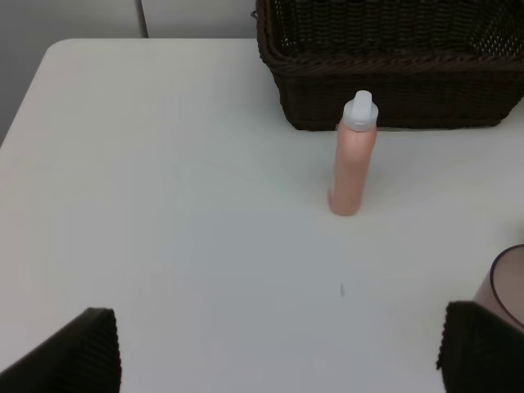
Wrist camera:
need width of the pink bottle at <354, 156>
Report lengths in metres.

0.029

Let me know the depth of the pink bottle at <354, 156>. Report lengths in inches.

16.1

